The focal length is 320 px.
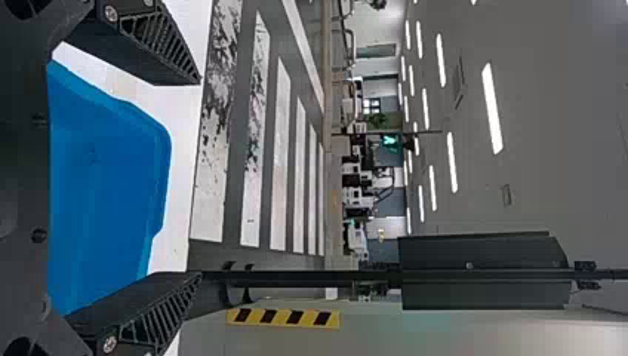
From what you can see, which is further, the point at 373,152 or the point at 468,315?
the point at 373,152

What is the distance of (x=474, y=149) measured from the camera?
4.672 metres

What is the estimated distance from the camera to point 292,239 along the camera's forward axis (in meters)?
4.065

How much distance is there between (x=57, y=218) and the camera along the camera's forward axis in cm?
32.0

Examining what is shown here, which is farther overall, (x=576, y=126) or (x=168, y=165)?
(x=576, y=126)

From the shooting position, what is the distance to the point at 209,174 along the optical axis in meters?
2.134

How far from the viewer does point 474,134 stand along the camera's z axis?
465.9 centimetres

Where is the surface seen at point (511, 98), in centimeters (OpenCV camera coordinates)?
(222.7, -90.0, 367.8)

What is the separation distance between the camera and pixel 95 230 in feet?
1.127

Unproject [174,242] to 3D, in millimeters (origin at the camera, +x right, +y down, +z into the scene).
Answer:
(-226, 103, 502)

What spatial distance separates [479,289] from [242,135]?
2035 mm

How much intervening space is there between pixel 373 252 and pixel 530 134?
4.819m

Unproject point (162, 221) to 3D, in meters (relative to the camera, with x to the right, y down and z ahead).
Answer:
(-0.177, 0.051, 0.363)

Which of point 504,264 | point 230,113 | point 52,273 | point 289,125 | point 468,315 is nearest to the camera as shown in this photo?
point 52,273

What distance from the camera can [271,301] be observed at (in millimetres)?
2637

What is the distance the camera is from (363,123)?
7.685m

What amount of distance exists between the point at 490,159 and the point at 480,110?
0.759 meters

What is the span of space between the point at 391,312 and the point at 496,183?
2.716m

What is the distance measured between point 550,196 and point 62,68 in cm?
362.1

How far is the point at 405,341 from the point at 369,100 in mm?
6475

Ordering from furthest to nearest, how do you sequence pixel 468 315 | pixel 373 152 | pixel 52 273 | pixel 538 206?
pixel 373 152
pixel 538 206
pixel 468 315
pixel 52 273

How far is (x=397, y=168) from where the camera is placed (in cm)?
766.2

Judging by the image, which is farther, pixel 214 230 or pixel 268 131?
pixel 268 131
